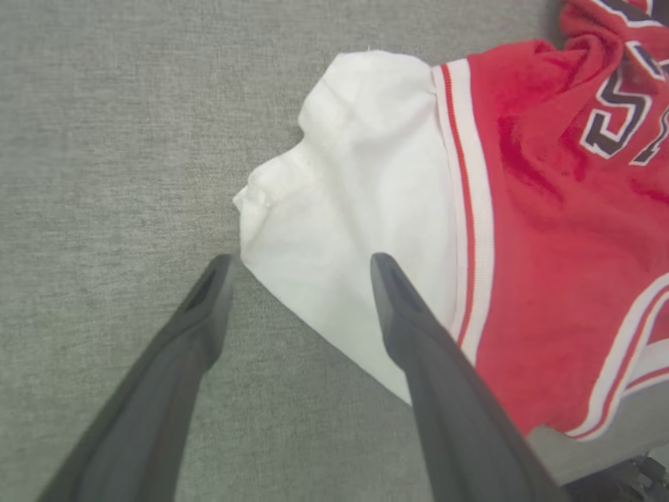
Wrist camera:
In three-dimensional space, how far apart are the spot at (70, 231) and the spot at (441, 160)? 15.2 centimeters
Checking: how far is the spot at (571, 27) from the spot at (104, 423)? 25.7 centimeters
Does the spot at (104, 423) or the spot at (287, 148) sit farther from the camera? The spot at (287, 148)
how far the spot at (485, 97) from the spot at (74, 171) 18.0 centimeters
